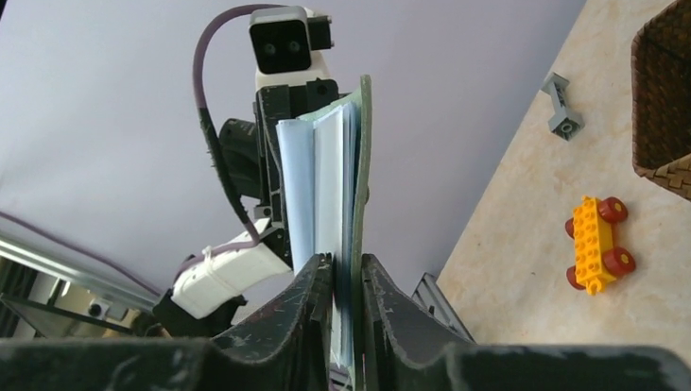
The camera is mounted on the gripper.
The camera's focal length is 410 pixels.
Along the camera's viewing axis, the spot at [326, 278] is 0.114 metres out.
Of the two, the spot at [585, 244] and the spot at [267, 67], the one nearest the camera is the spot at [267, 67].
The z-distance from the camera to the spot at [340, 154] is 0.136 metres.
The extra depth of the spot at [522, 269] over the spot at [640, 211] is 0.145 metres.
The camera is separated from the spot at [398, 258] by 0.854 metres.
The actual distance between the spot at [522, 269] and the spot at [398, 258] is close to 0.328 metres.
